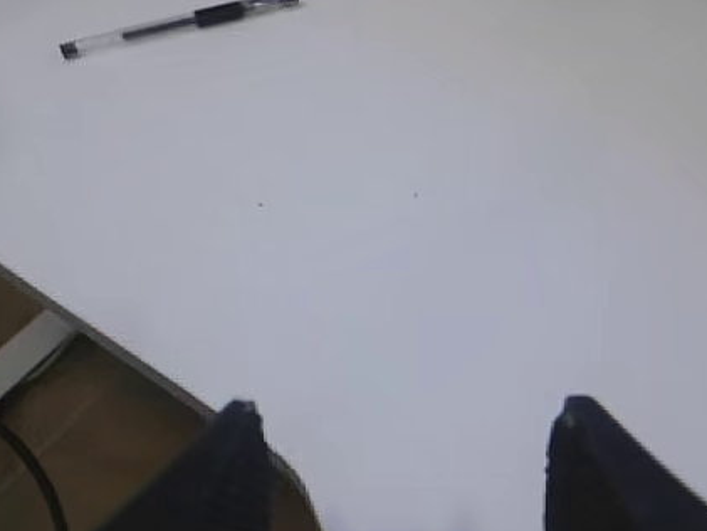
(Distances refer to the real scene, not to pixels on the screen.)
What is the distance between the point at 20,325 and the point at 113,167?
98.6cm

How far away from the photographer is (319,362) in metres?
0.382

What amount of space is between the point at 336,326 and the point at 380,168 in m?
0.105

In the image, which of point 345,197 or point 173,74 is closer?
point 345,197

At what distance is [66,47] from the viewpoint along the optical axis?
51.4 cm

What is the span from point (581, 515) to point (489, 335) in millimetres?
290

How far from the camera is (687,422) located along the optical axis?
35.7 centimetres

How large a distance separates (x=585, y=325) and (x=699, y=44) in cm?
24.1

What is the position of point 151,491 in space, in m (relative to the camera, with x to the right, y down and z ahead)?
(-0.022, 0.025, 0.092)

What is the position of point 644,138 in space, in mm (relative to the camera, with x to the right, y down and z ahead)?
(168, -73, 465)

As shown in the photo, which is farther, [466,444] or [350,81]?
[350,81]

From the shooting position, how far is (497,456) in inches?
13.82

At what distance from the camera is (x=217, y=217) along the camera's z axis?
43.7 cm

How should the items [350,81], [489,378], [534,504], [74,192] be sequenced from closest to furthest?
[534,504] → [489,378] → [74,192] → [350,81]

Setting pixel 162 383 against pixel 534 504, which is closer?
pixel 534 504

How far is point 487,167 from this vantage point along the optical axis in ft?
1.489

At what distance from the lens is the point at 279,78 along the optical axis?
50.3 cm

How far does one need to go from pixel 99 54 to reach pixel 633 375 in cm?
36.6

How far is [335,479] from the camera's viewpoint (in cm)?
34.8

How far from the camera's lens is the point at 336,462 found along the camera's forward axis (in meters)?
0.353

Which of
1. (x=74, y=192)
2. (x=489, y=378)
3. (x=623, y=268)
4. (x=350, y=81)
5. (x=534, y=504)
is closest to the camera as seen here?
(x=534, y=504)

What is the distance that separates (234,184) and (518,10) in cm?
23.3

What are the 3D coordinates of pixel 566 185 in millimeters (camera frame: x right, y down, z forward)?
(117, -44, 445)
